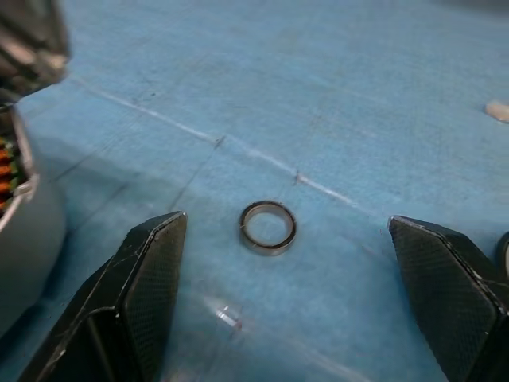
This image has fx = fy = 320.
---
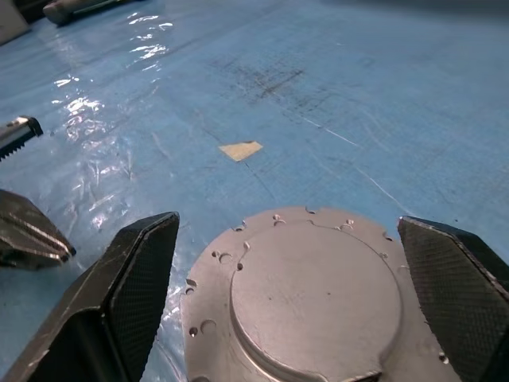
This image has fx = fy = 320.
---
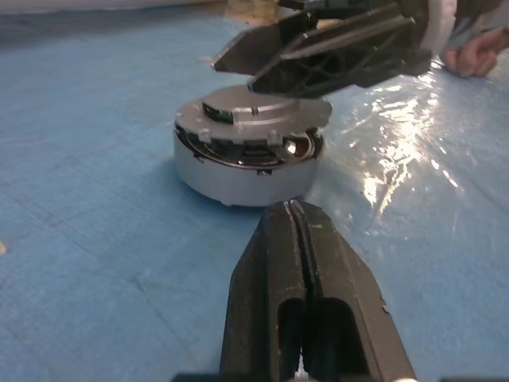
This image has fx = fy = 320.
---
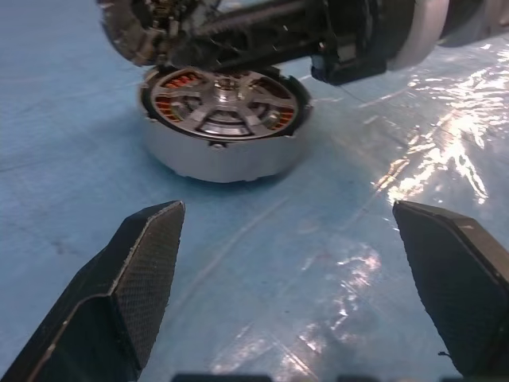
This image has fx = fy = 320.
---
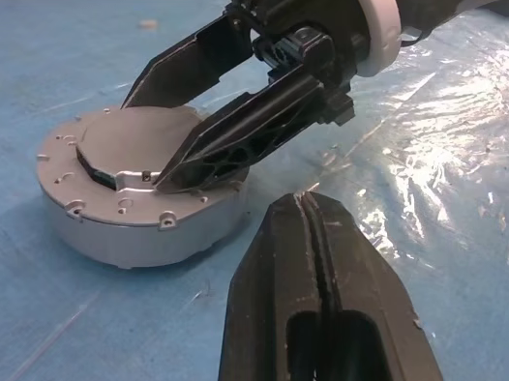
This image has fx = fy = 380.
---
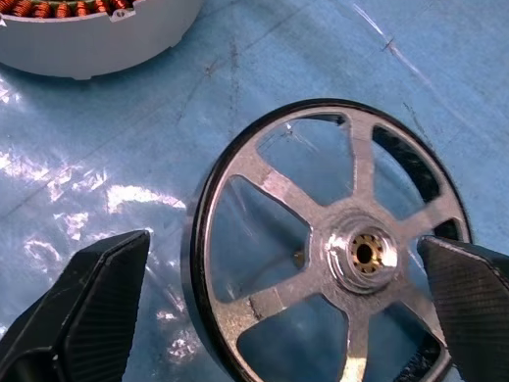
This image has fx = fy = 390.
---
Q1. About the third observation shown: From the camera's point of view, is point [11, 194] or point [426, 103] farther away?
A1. point [426, 103]

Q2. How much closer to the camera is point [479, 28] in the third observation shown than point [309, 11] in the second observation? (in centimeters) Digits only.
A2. 22.3

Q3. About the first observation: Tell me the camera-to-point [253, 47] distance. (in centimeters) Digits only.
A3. 18.5

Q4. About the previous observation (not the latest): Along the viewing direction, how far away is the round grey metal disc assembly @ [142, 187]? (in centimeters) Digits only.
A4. 14.7

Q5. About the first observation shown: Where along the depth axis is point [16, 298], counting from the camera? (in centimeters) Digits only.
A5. 7.0

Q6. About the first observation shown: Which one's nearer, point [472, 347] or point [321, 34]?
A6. point [472, 347]

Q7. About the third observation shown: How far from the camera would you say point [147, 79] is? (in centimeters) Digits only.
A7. 31.9

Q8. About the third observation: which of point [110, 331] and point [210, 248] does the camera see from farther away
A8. point [210, 248]

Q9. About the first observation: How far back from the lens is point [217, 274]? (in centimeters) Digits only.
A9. 9.4

